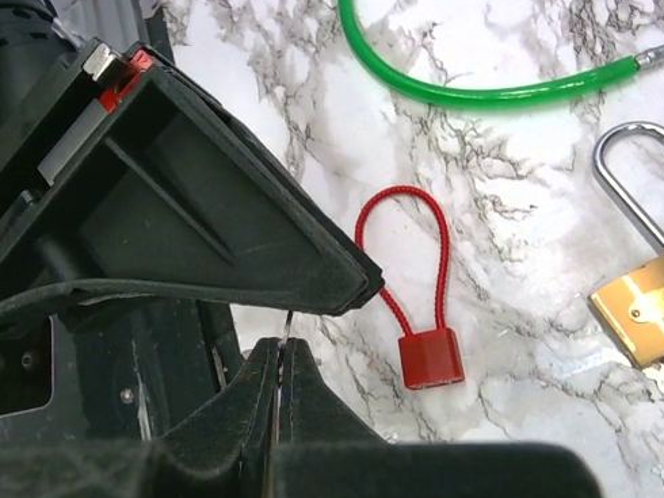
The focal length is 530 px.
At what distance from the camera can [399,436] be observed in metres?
0.320

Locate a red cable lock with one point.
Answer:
[430,356]

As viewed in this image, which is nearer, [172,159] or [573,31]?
[172,159]

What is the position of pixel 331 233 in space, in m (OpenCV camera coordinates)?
(0.000, -0.004, 0.152)

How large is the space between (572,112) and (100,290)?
310 mm

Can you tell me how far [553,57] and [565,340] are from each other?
19.0 cm

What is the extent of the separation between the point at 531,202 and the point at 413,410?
14.8 cm

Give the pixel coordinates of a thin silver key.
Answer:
[289, 325]

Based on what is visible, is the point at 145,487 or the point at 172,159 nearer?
the point at 145,487

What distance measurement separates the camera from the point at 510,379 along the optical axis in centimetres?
30.8

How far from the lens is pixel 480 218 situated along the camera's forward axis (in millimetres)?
348

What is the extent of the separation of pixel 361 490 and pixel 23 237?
0.148 m

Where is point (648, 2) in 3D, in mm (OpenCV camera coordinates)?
(200, -156, 353)

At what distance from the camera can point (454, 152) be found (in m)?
0.370

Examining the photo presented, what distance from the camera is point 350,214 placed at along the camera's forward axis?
0.385 metres

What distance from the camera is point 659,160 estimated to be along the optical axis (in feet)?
1.043

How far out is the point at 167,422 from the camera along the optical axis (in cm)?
38.6

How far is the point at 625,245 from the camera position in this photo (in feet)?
1.015

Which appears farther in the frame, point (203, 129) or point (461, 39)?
point (461, 39)
